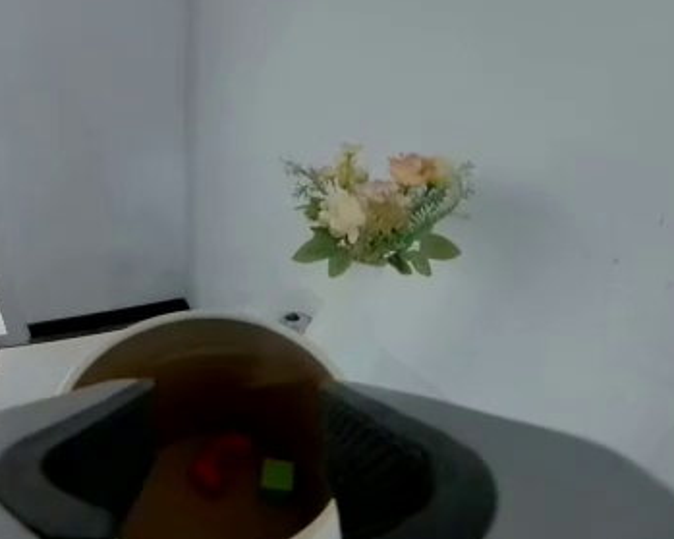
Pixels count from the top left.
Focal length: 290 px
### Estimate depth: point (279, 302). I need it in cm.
58.8 centimetres.

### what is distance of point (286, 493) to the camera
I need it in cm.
21.8 centimetres.

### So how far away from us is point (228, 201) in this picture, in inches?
34.6 inches.

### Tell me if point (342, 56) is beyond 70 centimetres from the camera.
Nope.

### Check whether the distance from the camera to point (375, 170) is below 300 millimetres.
Nope.

